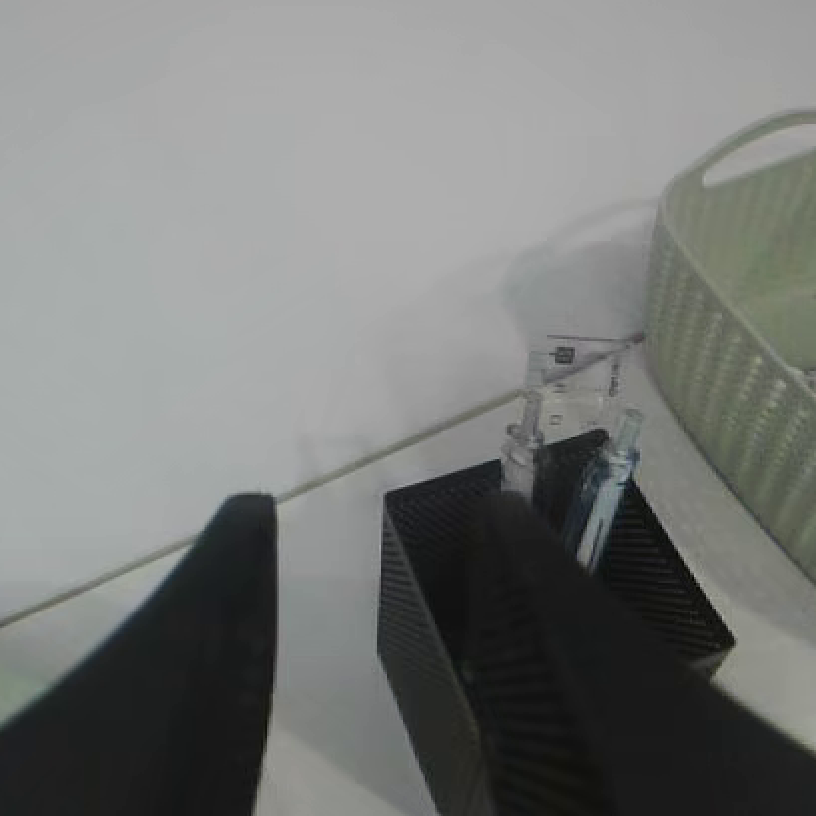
Relative to the jaws, the side-to-side position of the bluish pen @ (603,477) is 6.6 cm to the right.
I need to move sideways to line up with the basket @ (793,398), and the move is 14.1 cm to the right.
Measured from the fingertips, the pen holder @ (433,655) is 15.9 cm away.
Only counting the approach direction, the basket @ (793,398) is forward of the fingertip plane by 19.4 cm.
Along where the gripper points, the separation between its tips and the bluish pen @ (603,477) is 13.9 cm.
